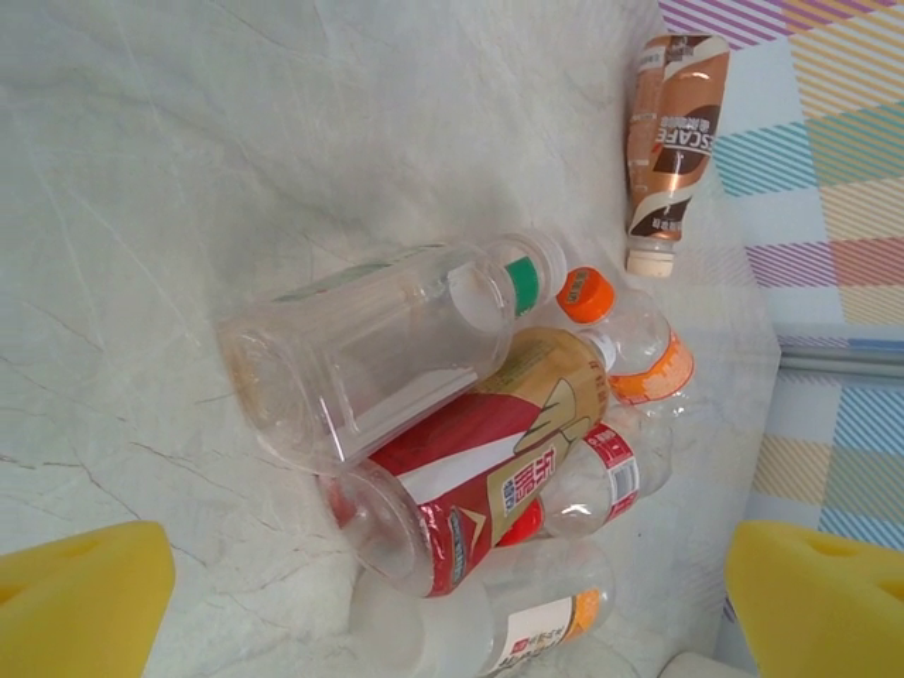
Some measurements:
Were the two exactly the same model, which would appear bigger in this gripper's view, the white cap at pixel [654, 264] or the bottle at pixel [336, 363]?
the bottle

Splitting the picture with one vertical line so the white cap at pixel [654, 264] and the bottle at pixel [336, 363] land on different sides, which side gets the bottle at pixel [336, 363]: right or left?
left

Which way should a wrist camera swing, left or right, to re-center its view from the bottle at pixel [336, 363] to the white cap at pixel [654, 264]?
right

